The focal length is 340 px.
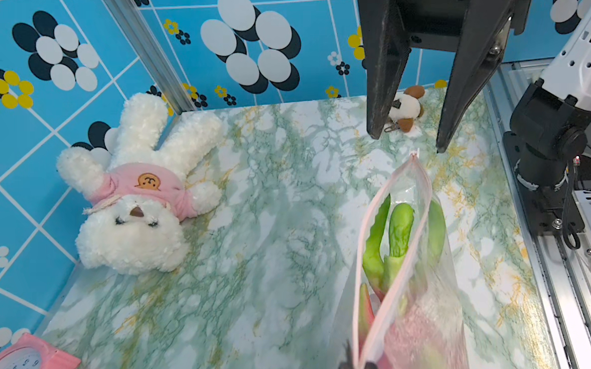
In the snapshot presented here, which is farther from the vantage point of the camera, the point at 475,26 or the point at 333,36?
the point at 333,36

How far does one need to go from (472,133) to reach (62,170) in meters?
0.655

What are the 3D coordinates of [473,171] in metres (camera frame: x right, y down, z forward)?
(0.301, -0.020, 0.524)

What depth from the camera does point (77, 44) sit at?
0.688m

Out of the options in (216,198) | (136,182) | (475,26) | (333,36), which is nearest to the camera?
(475,26)

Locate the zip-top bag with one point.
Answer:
(424, 318)

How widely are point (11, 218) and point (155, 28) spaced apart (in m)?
0.451

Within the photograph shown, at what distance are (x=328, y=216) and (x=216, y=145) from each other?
0.331m

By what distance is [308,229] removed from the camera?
54.9 cm

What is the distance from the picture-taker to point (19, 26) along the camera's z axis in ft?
1.974

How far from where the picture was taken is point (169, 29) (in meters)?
0.804

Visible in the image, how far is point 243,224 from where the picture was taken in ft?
1.951

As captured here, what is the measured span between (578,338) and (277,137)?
23.15 inches

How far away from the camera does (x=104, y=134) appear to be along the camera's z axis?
73.4 cm

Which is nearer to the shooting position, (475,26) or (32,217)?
(475,26)

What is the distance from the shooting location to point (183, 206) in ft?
2.020

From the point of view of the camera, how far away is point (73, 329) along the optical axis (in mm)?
554

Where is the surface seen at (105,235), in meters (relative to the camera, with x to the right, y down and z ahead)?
(-0.259, 0.068, 0.523)
